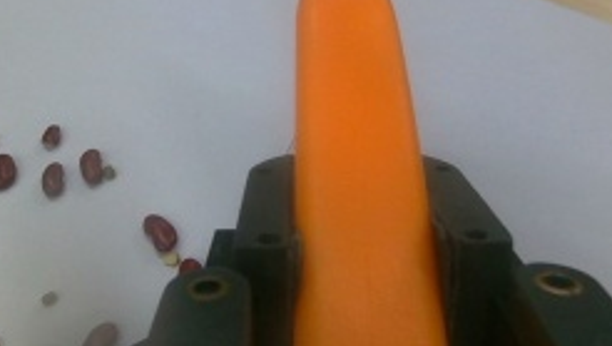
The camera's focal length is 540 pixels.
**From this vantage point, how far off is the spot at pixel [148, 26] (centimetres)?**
26.3cm

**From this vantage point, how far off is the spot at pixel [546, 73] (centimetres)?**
23.8cm

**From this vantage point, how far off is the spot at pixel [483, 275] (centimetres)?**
7.2cm

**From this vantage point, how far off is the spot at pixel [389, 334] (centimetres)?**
6.9cm

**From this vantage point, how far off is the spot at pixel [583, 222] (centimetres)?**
19.1cm

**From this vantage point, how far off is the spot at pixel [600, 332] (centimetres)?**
5.8cm

